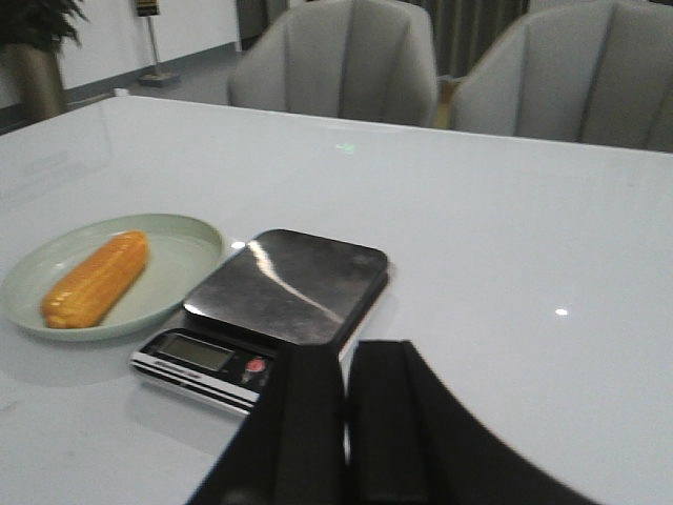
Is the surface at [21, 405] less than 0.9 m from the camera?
Yes
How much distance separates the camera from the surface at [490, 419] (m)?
0.356 m
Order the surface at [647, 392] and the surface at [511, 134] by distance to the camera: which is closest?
The surface at [647, 392]
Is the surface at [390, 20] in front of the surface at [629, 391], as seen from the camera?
No
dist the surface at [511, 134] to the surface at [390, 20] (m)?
0.361 m
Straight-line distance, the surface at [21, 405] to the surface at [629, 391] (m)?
0.438 m
